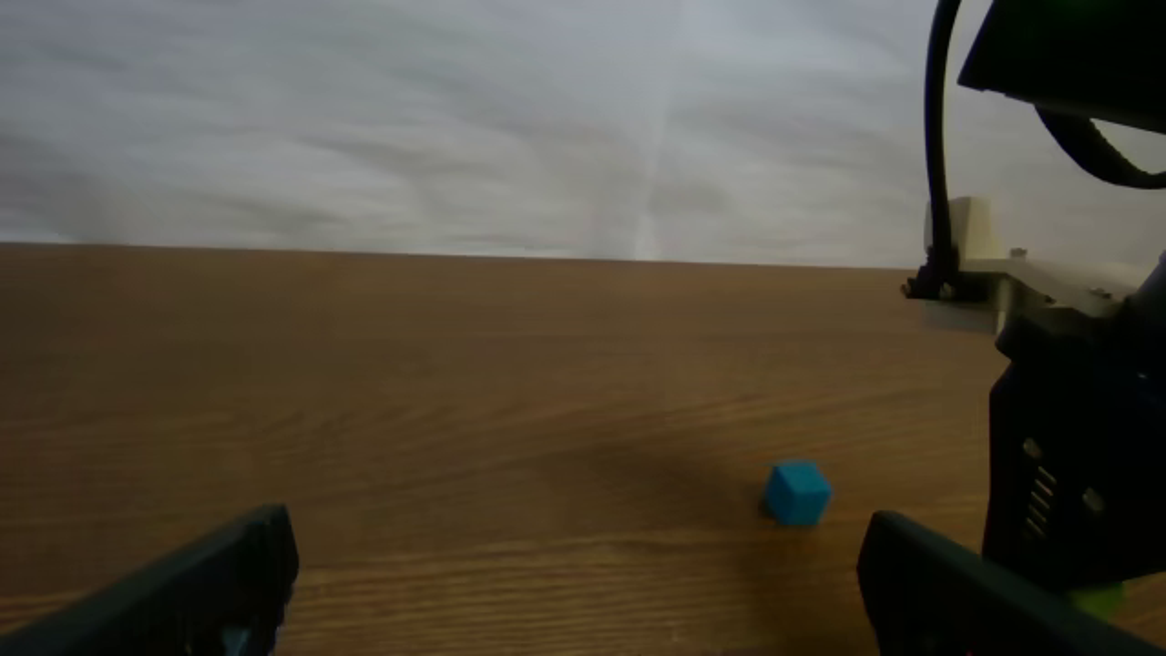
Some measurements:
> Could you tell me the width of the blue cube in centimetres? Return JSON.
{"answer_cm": 3.9}
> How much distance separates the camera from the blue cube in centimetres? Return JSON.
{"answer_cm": 34.1}
